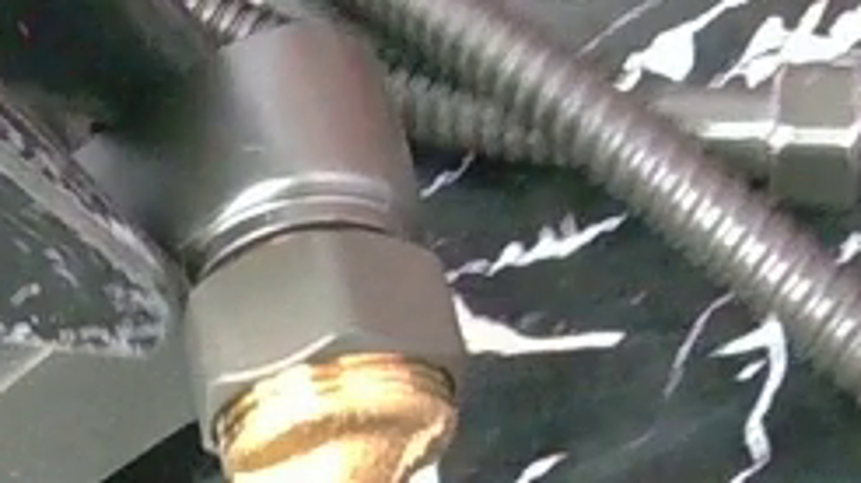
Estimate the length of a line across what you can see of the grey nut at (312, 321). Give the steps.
Physical span ~ 2.8 cm
Opposite edges: (190, 354), (447, 285)
Span in the image = sqrt((447 - 190)**2 + (354 - 285)**2) = 266 px
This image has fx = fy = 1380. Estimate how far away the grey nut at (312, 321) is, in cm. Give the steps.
Distance from the camera = focal length * physical span / span in the image = 1380 * 2.8 / 266 = 14.5 cm
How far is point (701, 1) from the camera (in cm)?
23.3
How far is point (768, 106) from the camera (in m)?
0.208
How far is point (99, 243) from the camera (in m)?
0.139
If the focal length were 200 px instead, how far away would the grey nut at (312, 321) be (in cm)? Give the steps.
Distance from the camera = focal length * physical span / span in the image = 200 * 2.8 / 266 = 2.1 cm
